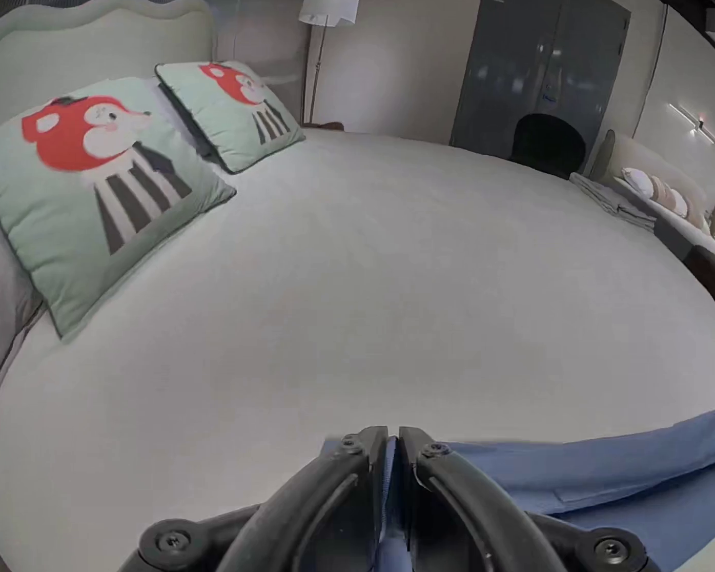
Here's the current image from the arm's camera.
how far apart the point at (325, 94) and the point at (373, 193)
I need it in centimetres.

approximately 232.0 centimetres

Of the point at (325, 94) and the point at (238, 458), which lies nearer to the camera?

the point at (238, 458)

How much is the distance from the point at (435, 92) to the point at (176, 404), in centimetres?

approximately 276.2 centimetres

Can you estimate how far the point at (238, 458) is from the point at (472, 81), in centimetres?

approximately 287.0 centimetres

